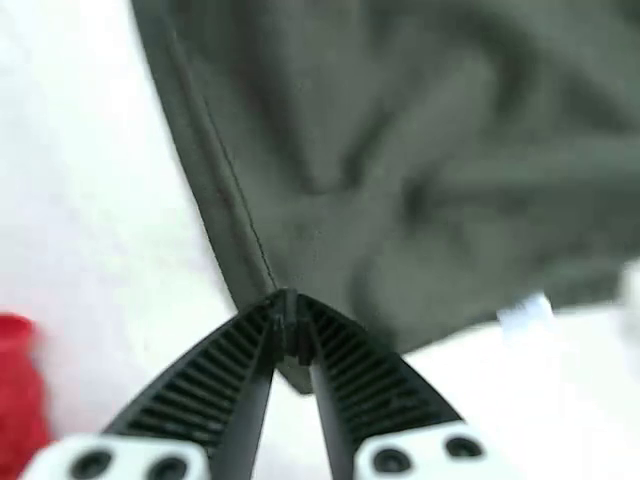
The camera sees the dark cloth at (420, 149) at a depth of 0.155 metres.
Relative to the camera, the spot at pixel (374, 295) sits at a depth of 0.168 metres.
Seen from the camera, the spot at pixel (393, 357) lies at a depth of 0.098 metres.
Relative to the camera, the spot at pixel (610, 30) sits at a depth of 0.141 metres.
